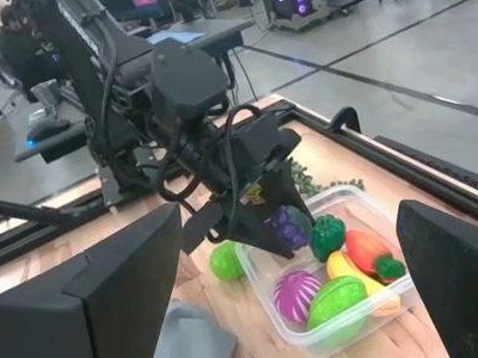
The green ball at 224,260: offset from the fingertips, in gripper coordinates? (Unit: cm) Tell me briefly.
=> Move 4.9 cm left, 24.9 cm down and 31.4 cm forward.
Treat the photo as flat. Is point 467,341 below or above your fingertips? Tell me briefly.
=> Point 467,341 appears below the fingertips in the photo.
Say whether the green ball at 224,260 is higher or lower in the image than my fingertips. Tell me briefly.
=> The green ball at 224,260 is lower in the image.
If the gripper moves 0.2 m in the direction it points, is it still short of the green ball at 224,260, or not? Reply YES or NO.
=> YES
